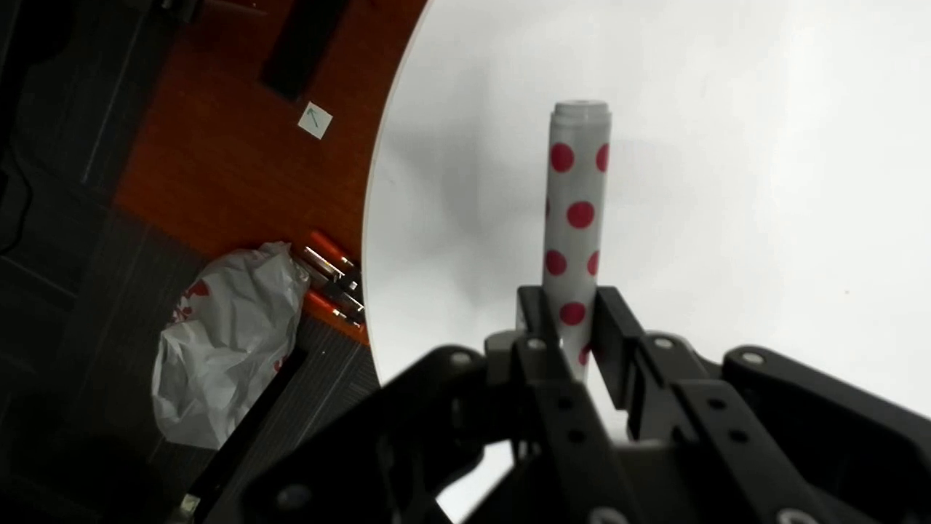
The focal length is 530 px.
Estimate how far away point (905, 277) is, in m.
0.28
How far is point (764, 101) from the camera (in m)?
0.25
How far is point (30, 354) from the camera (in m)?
1.24
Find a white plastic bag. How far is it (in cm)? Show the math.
Pixel: (228, 335)
Edges: (162, 432), (289, 245)
Apparent span = sqrt((289 - 162)^2 + (432 - 245)^2) = 226 px
Physical span: about 39.9 cm
Depth = focal length * physical span / apparent span = 530 * 39.9 / 226 = 93.6 cm
